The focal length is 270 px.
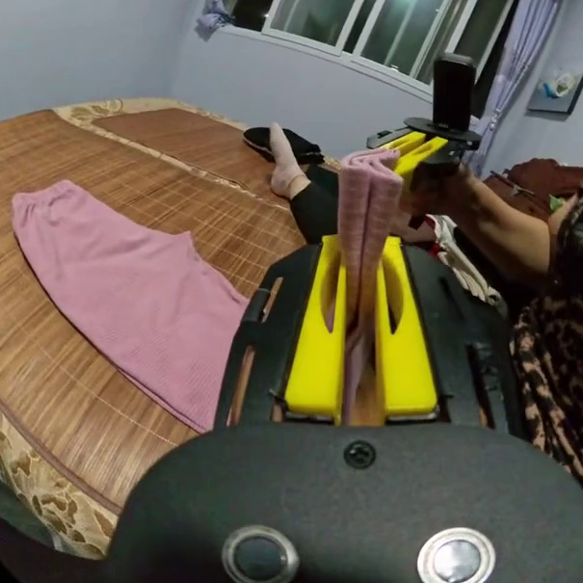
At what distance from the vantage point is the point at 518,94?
1237 mm

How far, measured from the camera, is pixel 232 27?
1.683m

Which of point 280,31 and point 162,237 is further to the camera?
point 280,31

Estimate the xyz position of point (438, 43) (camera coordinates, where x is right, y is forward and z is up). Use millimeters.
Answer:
(1080, 1341, 1967)

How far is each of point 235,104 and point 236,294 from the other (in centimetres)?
230.6

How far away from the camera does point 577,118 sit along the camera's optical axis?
2.469 feet

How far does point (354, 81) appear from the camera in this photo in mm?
1683

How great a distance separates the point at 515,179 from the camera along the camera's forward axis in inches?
48.38

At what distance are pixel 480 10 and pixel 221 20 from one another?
2325mm

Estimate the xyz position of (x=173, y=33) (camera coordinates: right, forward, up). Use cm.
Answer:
(-127.4, 168.0, 221.7)

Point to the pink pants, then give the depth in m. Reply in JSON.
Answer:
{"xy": [129, 293], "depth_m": 0.427}

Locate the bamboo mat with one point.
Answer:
[0,196]

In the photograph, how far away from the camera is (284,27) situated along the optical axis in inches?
64.63

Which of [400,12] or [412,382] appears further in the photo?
[400,12]

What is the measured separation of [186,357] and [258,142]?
1.087m

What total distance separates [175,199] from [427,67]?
217.6cm

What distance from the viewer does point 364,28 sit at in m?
1.450

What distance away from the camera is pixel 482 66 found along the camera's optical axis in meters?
1.290

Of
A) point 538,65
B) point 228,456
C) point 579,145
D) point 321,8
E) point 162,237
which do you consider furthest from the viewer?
point 321,8
